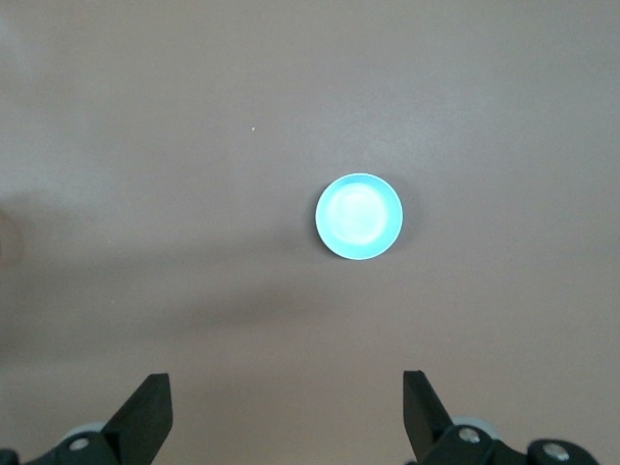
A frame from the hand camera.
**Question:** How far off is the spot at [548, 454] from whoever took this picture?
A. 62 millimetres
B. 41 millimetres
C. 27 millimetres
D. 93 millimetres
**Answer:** D

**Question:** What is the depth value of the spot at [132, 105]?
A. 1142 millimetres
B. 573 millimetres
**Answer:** B

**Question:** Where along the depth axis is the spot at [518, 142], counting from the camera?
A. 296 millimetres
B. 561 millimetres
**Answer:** B

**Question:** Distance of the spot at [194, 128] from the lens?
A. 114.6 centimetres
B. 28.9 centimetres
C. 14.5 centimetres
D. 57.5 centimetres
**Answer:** D

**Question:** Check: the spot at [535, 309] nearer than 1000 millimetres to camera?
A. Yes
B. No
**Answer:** A

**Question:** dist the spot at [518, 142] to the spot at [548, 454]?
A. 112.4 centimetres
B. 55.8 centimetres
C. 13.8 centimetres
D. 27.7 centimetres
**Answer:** B

